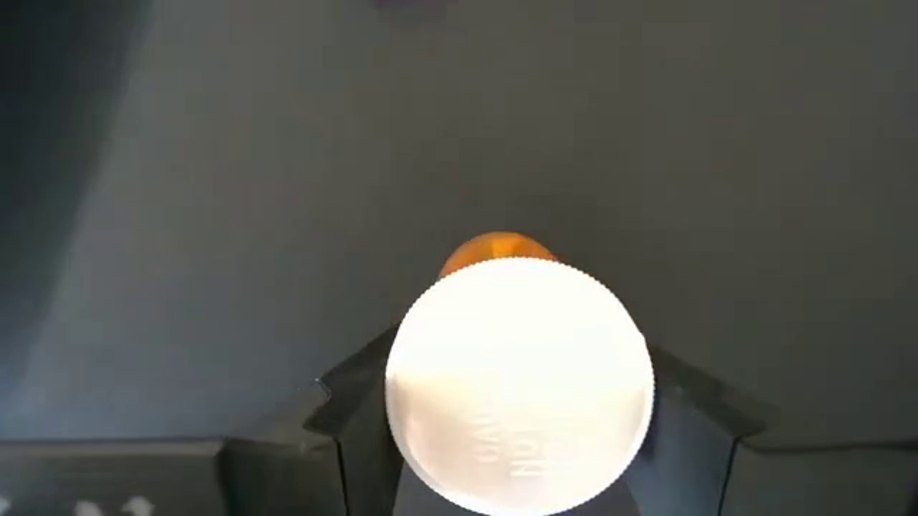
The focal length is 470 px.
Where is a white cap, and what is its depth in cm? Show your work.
Position in the image: (521, 370)
Edge pixels: (386, 387), (653, 387)
Size in the image = 653 − 386 = 267 px
Physical size ≈ 4.3 cm
Depth = focal length × physical size ÷ size in the image = 470 × 4.3 ÷ 267 = 7.6 cm
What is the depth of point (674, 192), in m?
0.177
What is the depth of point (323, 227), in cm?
18.2
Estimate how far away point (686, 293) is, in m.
0.181
